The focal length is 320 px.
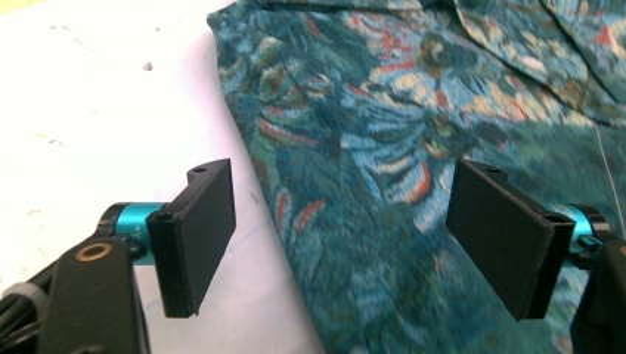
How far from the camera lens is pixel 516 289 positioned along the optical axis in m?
0.07

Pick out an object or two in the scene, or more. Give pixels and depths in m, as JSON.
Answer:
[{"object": "white mat", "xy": [95, 111], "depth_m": 0.157}]

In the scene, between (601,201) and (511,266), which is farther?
(601,201)

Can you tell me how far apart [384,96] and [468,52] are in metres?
0.07

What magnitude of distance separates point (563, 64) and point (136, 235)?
0.23 meters

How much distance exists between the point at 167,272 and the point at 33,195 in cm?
10.6

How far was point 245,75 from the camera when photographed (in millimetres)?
157

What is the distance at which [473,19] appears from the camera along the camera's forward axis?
0.20m

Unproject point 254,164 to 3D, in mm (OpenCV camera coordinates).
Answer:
(-25, -5, 139)

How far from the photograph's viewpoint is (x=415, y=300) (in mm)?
110

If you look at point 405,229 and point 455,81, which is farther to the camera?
point 455,81

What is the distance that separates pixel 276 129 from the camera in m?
0.14

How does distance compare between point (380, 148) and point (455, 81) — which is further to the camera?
point (455, 81)

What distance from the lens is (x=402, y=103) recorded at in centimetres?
16.5

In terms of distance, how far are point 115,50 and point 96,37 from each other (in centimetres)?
1.8

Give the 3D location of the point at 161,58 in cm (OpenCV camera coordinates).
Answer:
(-8.5, -6.7, 17.8)

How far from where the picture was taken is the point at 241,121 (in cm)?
14.9

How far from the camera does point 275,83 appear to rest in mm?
153
